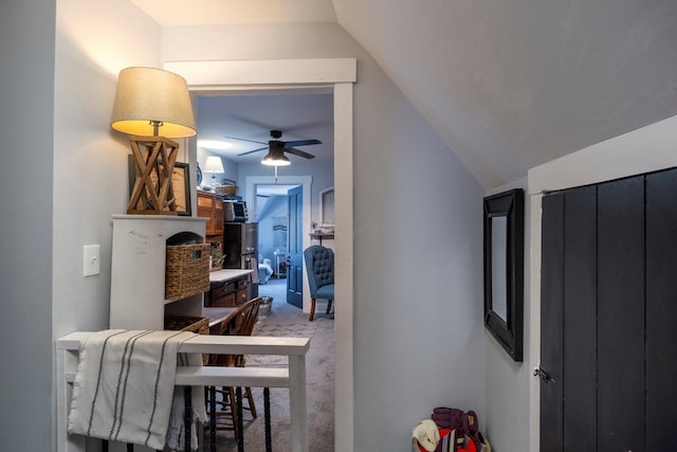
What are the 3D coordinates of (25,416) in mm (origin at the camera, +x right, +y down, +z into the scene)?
(-1172, 714, 1365)

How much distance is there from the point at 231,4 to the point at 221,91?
426mm

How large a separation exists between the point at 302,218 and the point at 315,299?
4.92 feet

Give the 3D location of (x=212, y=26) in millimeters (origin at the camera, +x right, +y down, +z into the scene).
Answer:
(-683, -1074, 1966)

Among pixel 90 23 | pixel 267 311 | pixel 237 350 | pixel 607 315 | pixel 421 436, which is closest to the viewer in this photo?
pixel 607 315

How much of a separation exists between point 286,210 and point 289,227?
3.54m

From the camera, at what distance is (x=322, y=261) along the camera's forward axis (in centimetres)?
548

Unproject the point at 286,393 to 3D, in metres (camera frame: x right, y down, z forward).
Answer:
(-0.44, 1.41, 3.08)

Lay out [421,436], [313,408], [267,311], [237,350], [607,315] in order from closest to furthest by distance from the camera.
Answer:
[607,315], [237,350], [421,436], [313,408], [267,311]

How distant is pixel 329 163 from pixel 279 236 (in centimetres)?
462

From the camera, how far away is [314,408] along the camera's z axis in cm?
277

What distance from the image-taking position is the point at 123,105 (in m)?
1.51

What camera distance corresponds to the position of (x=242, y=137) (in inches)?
183

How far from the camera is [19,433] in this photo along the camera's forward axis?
54.0 inches

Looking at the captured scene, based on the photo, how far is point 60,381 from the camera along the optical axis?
137 centimetres

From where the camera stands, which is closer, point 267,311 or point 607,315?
point 607,315

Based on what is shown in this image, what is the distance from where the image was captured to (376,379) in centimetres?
192

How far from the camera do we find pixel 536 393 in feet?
3.90

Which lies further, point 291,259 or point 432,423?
point 291,259

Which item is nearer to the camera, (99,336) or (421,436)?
(99,336)

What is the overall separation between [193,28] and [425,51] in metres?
1.39

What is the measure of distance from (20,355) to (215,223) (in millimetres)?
3210

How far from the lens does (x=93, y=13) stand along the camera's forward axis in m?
1.52
